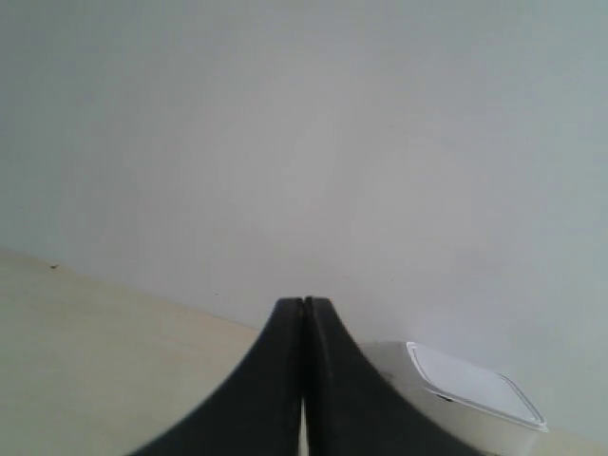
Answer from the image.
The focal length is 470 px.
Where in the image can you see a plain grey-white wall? [304, 143]
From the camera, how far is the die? no die in this image
